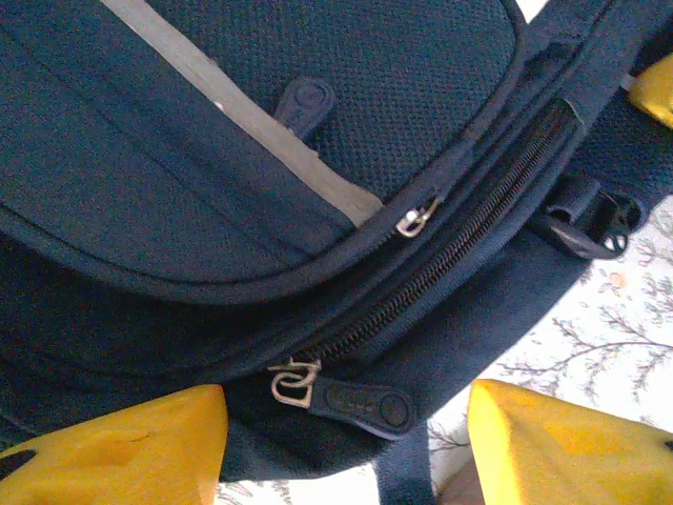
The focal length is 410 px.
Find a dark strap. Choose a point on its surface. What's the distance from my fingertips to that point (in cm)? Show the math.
Where the fingertips would meet: pixel (347, 403), depth ≈ 9.4 cm
Dark strap: pixel (403, 467), depth ≈ 16.7 cm
Ahead = object depth - fingertip depth = 16.7 - 9.4 = 7.3 cm
Right of the fingertips ≈ 2.4 cm
Down from the fingertips ≈ 5.4 cm
Distance = sqrt(ahead^2 + right^2 + down^2) = sqrt(7.3^2 + 2.4^2 + 5.4^2) = 9.4 cm
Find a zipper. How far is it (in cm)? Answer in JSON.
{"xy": [538, 155], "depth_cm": 14.4}
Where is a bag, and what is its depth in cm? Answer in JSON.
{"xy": [269, 200], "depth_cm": 10.8}
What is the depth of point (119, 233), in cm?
10.1
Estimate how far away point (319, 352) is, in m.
0.120
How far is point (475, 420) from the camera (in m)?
0.090
